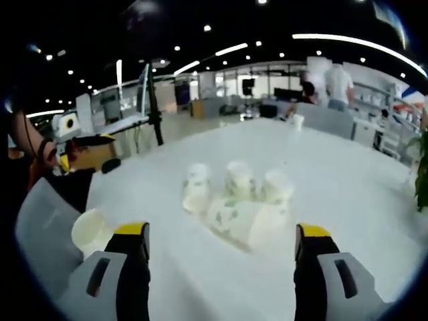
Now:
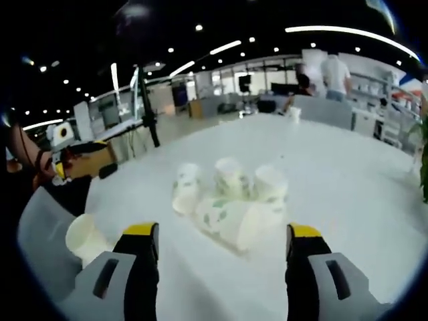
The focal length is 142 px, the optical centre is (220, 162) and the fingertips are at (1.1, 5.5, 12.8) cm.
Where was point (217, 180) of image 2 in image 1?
[227, 181]
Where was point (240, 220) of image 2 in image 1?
[251, 219]
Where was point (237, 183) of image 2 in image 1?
[246, 185]
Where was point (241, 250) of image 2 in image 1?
[251, 248]
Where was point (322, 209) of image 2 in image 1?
[322, 213]
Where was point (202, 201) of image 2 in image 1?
[213, 201]
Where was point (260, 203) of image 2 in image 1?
[269, 204]
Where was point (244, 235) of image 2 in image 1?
[254, 234]
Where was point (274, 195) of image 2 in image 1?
[280, 197]
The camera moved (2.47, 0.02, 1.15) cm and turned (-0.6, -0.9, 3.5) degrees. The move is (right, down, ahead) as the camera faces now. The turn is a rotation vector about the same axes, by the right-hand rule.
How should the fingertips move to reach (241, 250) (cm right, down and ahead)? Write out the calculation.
Same point in image 1: (251, 248)
Lens distortion: too large to triangulate
Depth ≈ 17.2 cm
Right of the camera ≈ 2.8 cm
Down from the camera ≈ 12.4 cm
Offset = (right, down, depth) - fingertips = (2.8, 12.4, 17.2) - (1.1, 5.5, 12.8) = (1.7, 6.9, 4.4) cm
Between the fingers? no
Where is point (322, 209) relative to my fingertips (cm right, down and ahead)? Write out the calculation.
Same point in image 1: (322, 213)
Lens distortion: too large to triangulate
Depth ≈ 20.8 cm
Right of the camera ≈ 19.0 cm
Down from the camera ≈ 8.8 cm
Offset = (right, down, depth) - fingertips = (19.0, 8.8, 20.8) - (1.1, 5.5, 12.8) = (17.9, 3.3, 8.0) cm
Between the fingers? no
